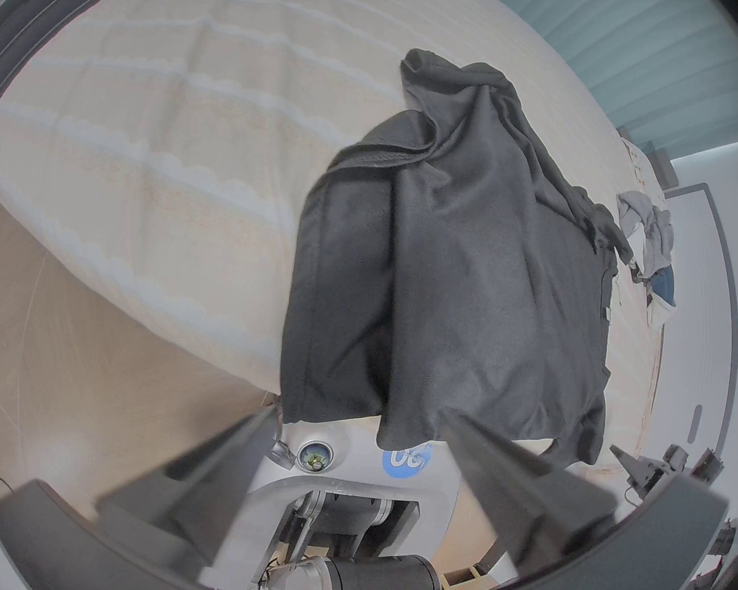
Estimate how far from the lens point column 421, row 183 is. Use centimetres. The camera is 15.0 cm from point column 421, row 183.
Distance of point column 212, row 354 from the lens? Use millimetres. That's 123 mm.
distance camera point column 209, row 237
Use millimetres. Depth: 113 mm.
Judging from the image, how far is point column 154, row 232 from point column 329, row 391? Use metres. Around 0.142 m, point to point.
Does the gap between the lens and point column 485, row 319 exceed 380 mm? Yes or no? No.
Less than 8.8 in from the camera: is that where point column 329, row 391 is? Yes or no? Yes.
